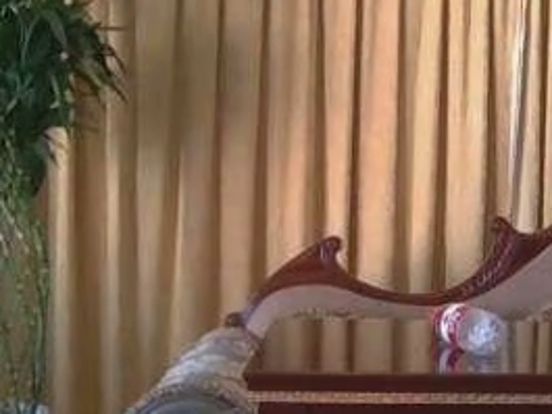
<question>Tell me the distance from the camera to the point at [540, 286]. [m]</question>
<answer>~2.61 m.</answer>
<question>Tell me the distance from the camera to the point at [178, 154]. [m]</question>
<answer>~3.30 m.</answer>
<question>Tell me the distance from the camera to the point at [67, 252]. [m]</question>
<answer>~3.32 m.</answer>
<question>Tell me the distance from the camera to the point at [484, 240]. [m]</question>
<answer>~3.16 m.</answer>
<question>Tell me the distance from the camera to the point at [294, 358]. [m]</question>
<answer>~1.20 m.</answer>
